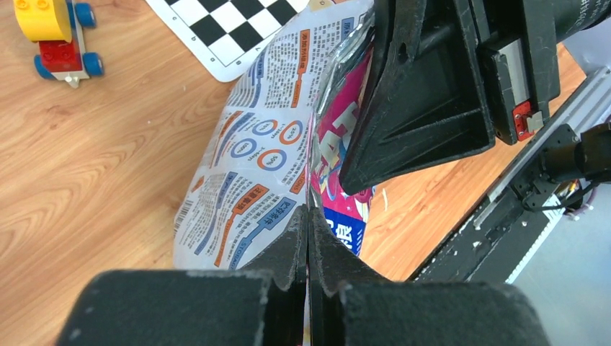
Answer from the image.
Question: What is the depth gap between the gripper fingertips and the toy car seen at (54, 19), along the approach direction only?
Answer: 0.233 m.

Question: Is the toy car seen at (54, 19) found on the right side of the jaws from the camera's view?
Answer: Nope.

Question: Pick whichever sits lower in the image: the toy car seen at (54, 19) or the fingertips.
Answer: The fingertips.

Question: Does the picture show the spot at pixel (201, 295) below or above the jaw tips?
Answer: Below.

